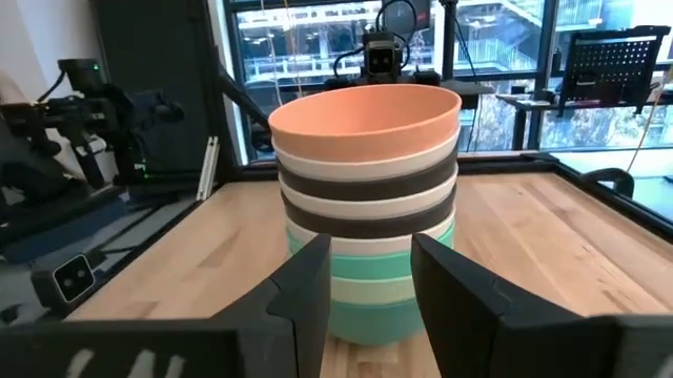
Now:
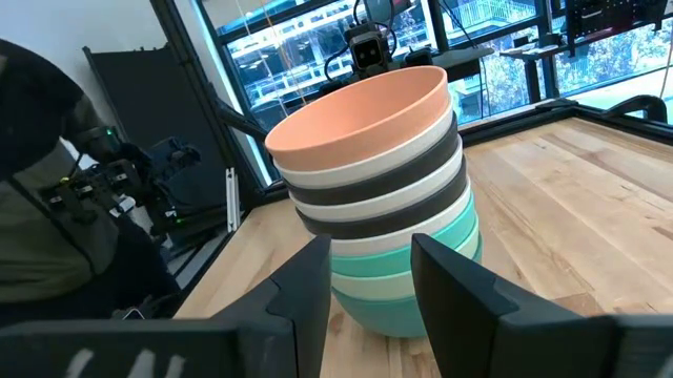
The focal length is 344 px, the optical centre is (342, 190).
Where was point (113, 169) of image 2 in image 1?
[90, 106]
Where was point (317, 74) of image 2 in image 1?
[318, 67]
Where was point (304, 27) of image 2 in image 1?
[317, 18]
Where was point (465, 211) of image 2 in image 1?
[445, 235]
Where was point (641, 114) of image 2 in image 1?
[612, 186]
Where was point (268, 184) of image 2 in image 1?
[245, 162]
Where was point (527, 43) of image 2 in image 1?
[523, 93]
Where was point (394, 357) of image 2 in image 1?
[341, 361]
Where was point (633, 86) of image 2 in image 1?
[605, 158]
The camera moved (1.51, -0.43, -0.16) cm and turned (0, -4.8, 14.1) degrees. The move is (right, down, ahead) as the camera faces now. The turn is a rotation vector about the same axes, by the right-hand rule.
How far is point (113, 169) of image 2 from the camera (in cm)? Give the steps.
Match in image 1: (90, 106)
Lens distortion: small
Corrected for the turn = (90, 106) rotated by (0, 4.8, -14.1) degrees = (120, 168)
Shift in x = 120 - 113 = 7 px, too small to triangulate
Estimated depth ~ 74.3 cm
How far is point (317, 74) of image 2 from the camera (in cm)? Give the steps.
Match in image 1: (318, 67)
Lens distortion: small
Corrected for the turn = (318, 67) rotated by (0, 4.8, -14.1) degrees = (318, 74)
Shift in x = 318 - 317 = 1 px, too small to triangulate
Estimated depth ~ 343.3 cm
